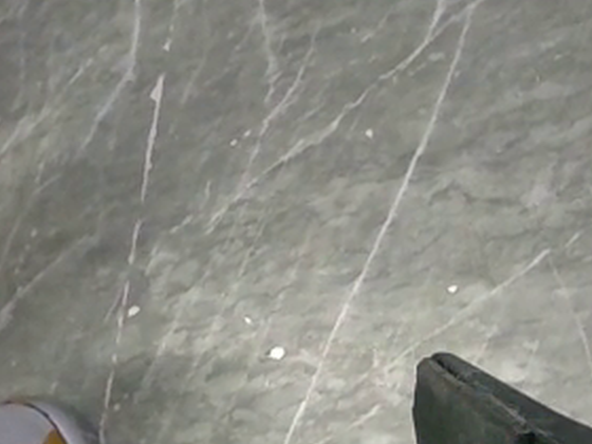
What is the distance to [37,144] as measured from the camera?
62.7cm

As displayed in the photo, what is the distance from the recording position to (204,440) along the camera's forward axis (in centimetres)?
44.2

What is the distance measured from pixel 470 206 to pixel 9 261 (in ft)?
1.116

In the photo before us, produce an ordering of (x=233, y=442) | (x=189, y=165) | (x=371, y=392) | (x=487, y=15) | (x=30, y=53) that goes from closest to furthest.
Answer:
(x=371, y=392)
(x=233, y=442)
(x=487, y=15)
(x=189, y=165)
(x=30, y=53)

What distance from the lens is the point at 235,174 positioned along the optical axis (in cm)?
50.8

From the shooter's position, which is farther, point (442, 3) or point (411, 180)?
point (442, 3)

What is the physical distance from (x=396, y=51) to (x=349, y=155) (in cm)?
6.6

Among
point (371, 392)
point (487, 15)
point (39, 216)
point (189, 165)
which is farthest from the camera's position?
point (39, 216)

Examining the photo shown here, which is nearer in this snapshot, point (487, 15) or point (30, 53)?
point (487, 15)

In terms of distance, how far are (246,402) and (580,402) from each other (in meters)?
0.167

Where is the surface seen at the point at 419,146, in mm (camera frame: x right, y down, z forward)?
(64, -39, 449)

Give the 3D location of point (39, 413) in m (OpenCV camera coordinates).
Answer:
(-0.154, 0.115, 0.482)

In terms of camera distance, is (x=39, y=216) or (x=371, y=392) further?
(x=39, y=216)

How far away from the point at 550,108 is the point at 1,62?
475 mm

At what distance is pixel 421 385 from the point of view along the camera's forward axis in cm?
14.8

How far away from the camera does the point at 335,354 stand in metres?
0.424

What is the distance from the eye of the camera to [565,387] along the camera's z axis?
0.363m

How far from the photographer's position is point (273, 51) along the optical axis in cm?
53.5

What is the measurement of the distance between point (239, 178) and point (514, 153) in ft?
0.536

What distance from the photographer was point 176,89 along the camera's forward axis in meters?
0.568

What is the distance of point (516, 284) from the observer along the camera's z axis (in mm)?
392

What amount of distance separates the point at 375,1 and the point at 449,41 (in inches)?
2.48

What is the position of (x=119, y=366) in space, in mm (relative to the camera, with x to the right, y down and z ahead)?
(-107, 88, 494)
